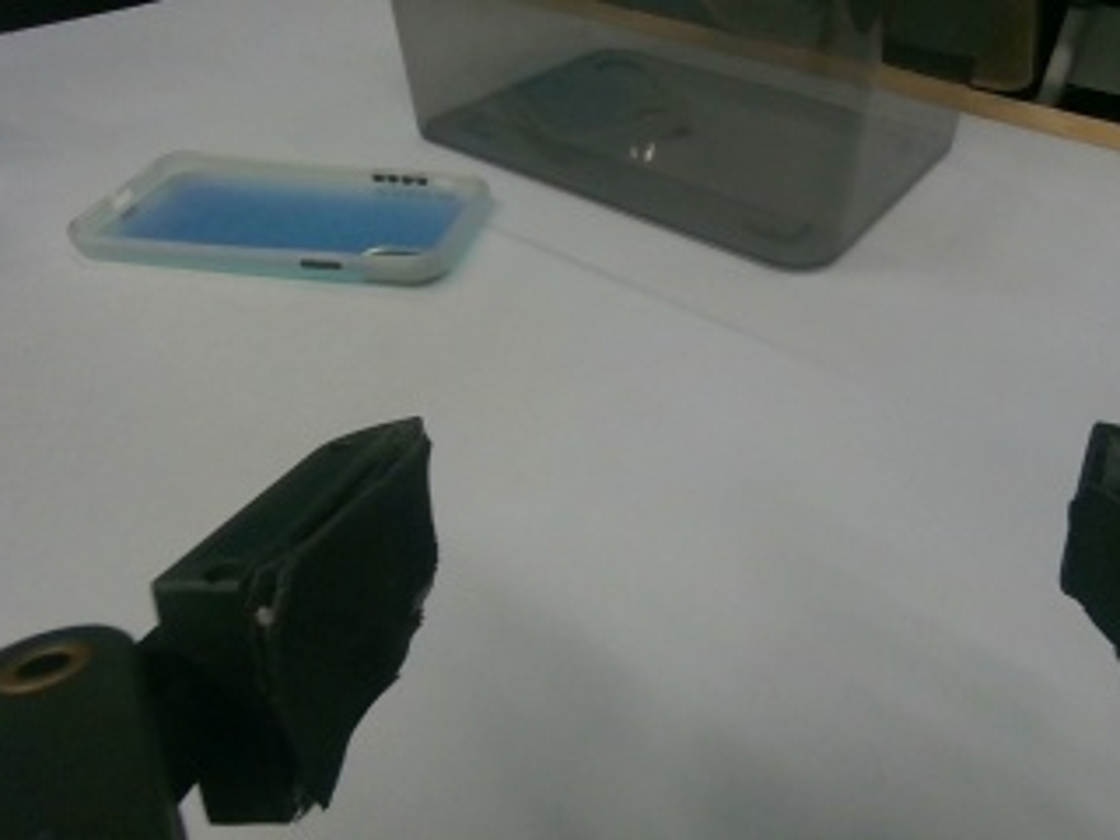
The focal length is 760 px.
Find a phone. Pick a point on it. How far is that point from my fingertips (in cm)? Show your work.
Where the fingertips would meet: at (731, 463), depth ≈ 11.2 cm
Phone: at (215, 215), depth ≈ 30.9 cm
Forward = object depth − fingertip depth = 30.9 − 11.2 = 19.7 cm
Right of the fingertips ≈ -19.5 cm
Down from the fingertips ≈ -9.0 cm
Straight-line distance = √(forward² + right² + down²) = √(19.7² + (-19.5)² + (-9.0)²) = 29.1 cm
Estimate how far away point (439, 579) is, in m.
0.186
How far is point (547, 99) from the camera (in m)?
0.306
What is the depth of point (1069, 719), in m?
0.164
